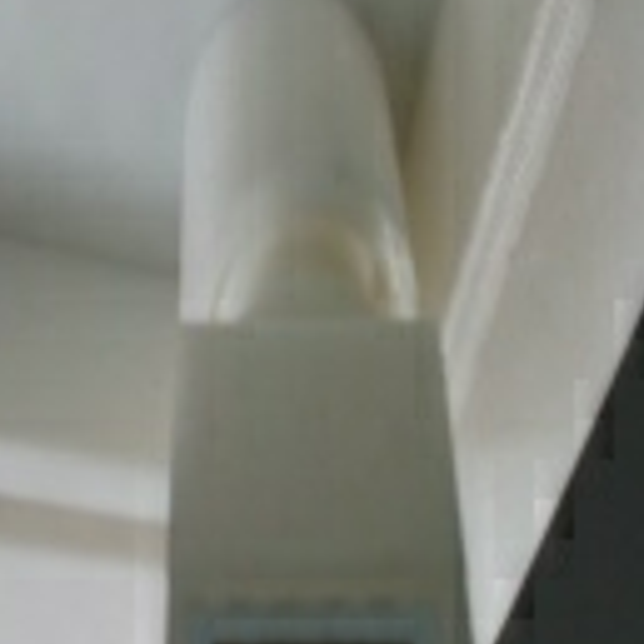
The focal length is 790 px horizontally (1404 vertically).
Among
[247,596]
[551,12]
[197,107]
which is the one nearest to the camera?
[247,596]

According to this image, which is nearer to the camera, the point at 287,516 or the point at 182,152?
the point at 287,516

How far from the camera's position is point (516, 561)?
0.434 ft

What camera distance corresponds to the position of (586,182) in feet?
0.333

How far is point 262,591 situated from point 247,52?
2.04 inches

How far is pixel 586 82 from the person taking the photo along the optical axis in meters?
0.095

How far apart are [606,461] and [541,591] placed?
2.6 centimetres

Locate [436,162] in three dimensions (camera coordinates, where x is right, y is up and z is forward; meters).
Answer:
(0.016, 0.013, 0.114)

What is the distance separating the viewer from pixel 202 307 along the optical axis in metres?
0.098

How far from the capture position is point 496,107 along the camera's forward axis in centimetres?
9.7

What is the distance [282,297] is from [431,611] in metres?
0.031

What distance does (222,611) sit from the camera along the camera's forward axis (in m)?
0.069

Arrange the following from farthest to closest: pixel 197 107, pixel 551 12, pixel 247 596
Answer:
pixel 197 107 > pixel 551 12 > pixel 247 596

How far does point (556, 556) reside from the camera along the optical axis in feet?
0.586

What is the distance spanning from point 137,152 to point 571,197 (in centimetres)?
6.3

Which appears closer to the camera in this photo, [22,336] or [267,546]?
[267,546]

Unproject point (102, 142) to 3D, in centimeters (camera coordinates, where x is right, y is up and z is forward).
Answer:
(-3.4, 1.6, 11.9)

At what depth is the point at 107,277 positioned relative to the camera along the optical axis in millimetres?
126

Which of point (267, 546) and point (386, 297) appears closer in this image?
point (267, 546)

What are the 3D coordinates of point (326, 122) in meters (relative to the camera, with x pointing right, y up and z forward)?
(0.001, 0.014, 0.101)

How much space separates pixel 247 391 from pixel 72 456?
0.149ft

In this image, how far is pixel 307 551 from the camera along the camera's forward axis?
72 mm
